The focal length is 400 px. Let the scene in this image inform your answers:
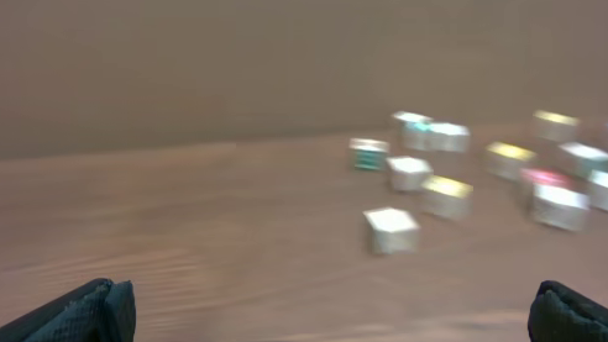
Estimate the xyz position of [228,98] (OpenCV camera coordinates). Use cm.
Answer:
(-11.5, -11.1, 61.1)

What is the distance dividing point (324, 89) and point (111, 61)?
31.2 cm

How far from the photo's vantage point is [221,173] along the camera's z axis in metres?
0.54

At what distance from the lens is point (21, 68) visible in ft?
1.94

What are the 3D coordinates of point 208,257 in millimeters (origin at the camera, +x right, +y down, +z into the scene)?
(-91, 83, 389)

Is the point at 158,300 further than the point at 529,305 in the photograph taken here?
Yes

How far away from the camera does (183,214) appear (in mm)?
459

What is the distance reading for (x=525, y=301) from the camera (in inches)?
12.52

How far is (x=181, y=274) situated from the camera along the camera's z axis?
371mm

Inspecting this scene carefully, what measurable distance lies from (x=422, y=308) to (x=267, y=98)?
0.40 m

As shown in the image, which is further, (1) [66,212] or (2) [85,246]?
(1) [66,212]

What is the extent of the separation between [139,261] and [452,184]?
0.33 meters

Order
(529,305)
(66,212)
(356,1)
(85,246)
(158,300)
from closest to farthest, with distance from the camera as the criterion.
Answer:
(529,305)
(158,300)
(85,246)
(66,212)
(356,1)

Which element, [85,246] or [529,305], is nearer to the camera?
[529,305]

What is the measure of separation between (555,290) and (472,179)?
432 millimetres

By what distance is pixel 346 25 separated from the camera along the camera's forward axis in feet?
1.86

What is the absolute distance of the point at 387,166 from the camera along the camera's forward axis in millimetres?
527

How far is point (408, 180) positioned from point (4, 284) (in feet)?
1.36

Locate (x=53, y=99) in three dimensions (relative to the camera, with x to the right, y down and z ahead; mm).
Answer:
(-378, -109, 612)

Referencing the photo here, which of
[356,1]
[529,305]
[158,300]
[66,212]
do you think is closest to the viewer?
[529,305]

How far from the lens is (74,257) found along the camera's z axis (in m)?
0.40

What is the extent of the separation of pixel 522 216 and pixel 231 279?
11.93 inches

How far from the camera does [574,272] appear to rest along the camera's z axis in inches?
13.42
